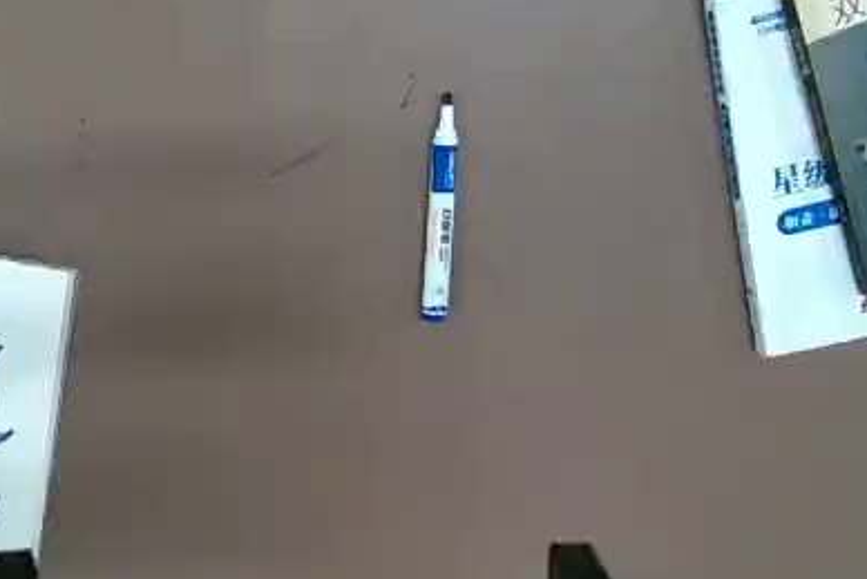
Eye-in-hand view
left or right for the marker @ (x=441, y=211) right
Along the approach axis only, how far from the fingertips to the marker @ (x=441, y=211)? 363 millimeters
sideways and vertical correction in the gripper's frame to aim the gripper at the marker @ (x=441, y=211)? right 62 millimeters / up 34 millimeters
